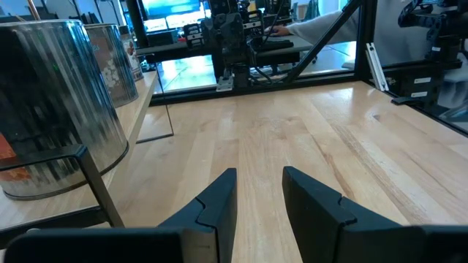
**Teleop check — nudging the hand 40 cm forward, would it still be short of the silver tin at [103, 32]?**
No.

**Could you tell me the side and height adjustment to line the gripper up with the silver tin at [103, 32]?**
Go 15.6 cm left and 7.2 cm up.

